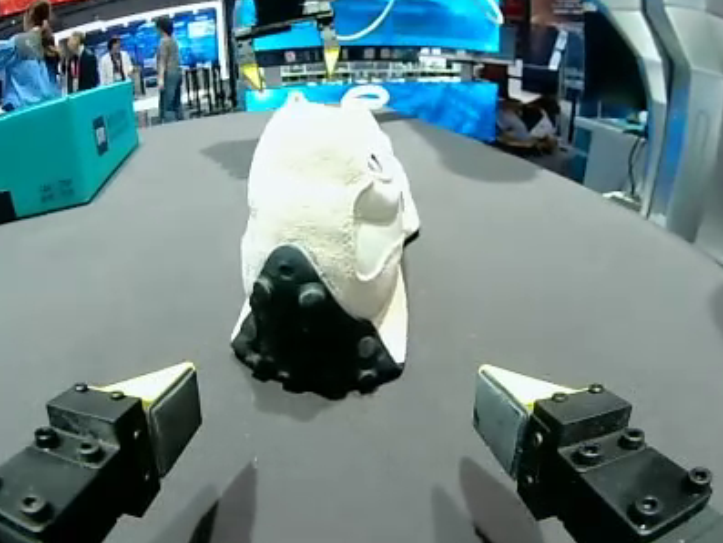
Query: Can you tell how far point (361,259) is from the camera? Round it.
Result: 15cm
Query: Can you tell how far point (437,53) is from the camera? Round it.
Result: 255cm
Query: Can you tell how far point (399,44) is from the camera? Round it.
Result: 234cm
